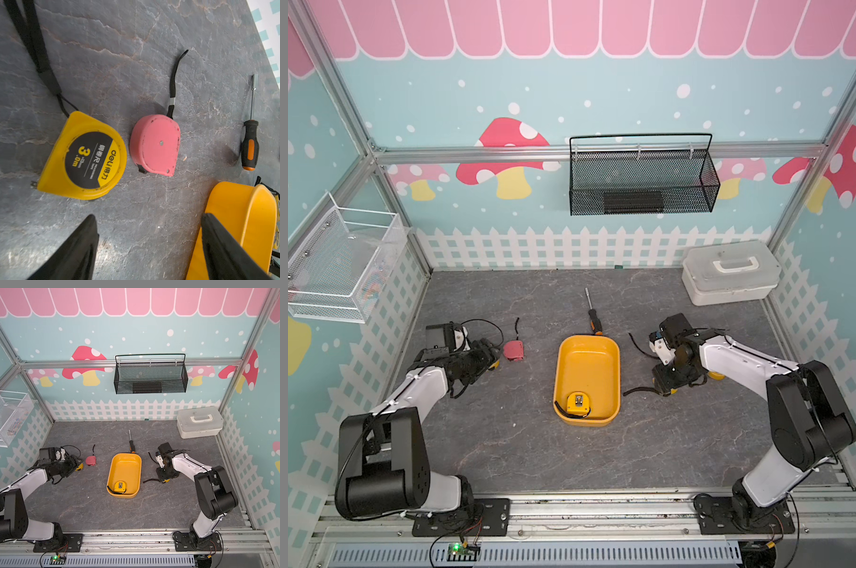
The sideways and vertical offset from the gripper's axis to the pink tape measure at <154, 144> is 7 millimetres to the right and 9 millimetres up.
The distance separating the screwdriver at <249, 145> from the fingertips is 301 millimetres.
